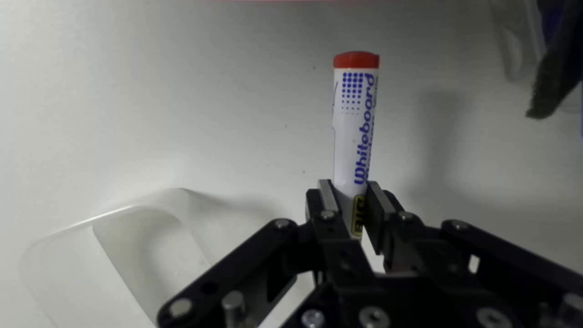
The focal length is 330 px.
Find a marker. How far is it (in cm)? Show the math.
Pixel: (355, 63)
Edges: (334, 143), (371, 145)
Size in pixels = √((371 - 334)² + (145 - 143)²) = 37 px
Real size ≈ 1.7 cm
Depth = focal length × real size / size in pixels = 330 × 1.7 / 37 = 15.2 cm
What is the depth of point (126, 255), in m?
0.265
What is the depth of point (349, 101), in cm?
14.7
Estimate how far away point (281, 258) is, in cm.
11.2
